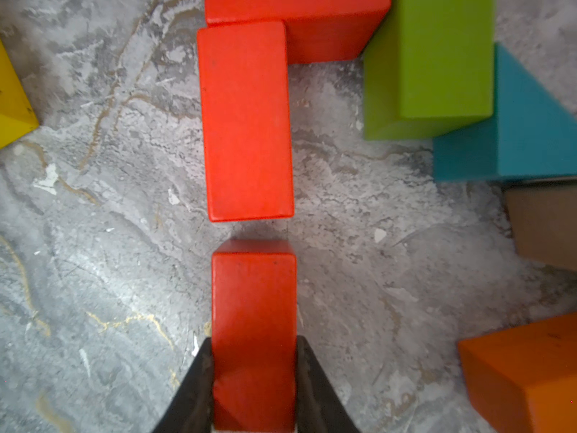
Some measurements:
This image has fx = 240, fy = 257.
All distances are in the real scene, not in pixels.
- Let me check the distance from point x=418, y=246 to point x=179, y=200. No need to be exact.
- Approximately 4 in.
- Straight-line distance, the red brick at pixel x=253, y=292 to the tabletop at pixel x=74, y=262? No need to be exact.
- Somewhere around 4 in.
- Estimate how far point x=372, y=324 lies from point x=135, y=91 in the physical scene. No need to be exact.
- I'd say 6 in.
